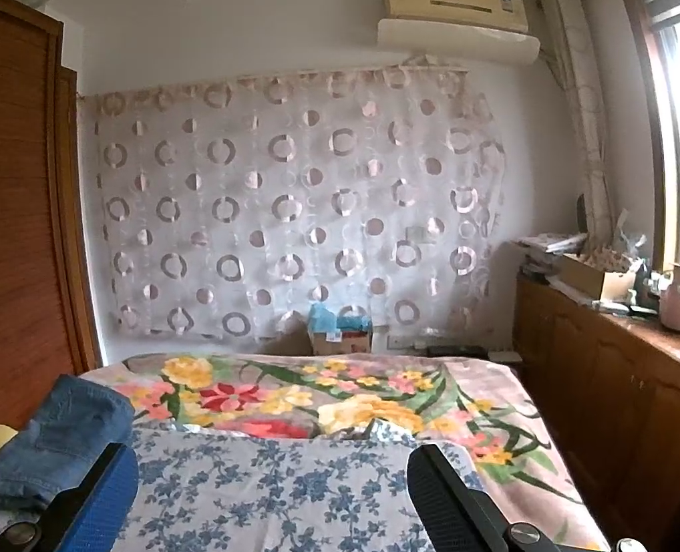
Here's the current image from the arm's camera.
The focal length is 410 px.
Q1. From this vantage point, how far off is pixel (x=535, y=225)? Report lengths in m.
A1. around 2.27 m

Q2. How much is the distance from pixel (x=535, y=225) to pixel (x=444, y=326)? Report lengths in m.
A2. around 0.79 m

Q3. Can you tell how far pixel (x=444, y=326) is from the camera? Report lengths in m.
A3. around 2.33 m

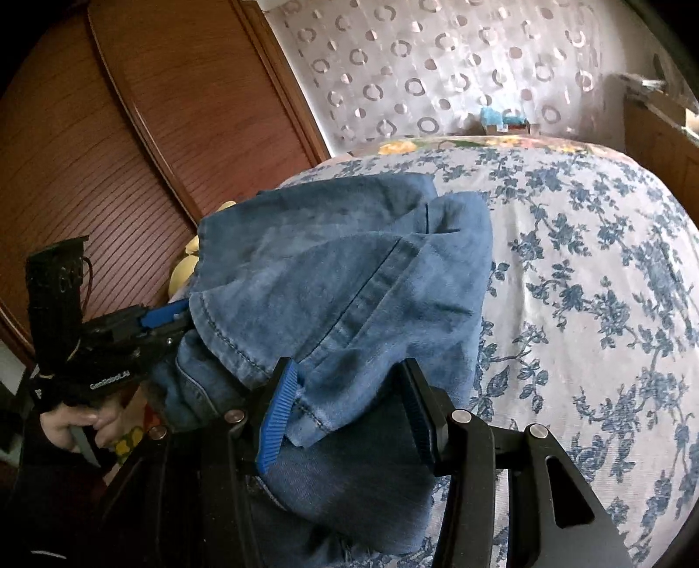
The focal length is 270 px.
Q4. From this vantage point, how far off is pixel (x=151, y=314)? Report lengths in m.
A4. around 0.21 m

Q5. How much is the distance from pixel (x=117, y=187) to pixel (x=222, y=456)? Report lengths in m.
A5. around 0.83 m

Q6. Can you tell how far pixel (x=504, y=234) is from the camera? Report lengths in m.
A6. around 0.21 m

